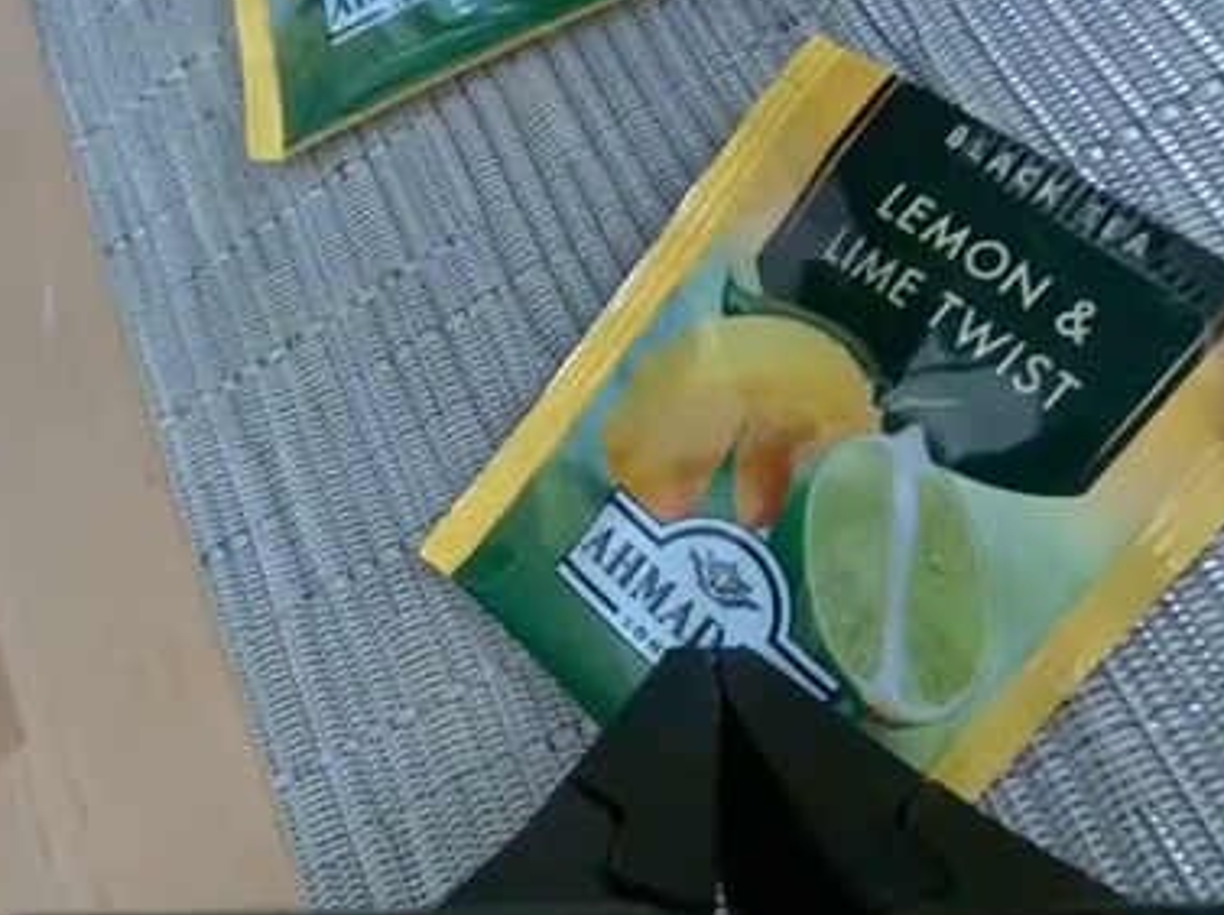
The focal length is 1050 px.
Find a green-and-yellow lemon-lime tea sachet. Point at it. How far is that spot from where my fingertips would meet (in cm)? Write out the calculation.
Where the fingertips would meet: pixel (732, 684), depth: about 10.9 cm
Green-and-yellow lemon-lime tea sachet: pixel (926, 403), depth: about 10.2 cm
Ahead = object depth - fingertip depth = 10.2 - 10.9 = -0.7 cm
Right of the fingertips: about 1.8 cm
Down from the fingertips: about -2.8 cm
Total distance = sqrt(ahead^2 + right^2 + down^2) = sqrt((-0.7)^2 + 1.8^2 + (-2.8)^2) = 3.4 cm
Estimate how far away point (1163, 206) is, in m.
0.10
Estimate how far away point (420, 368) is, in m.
0.12
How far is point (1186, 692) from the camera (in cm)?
9.0
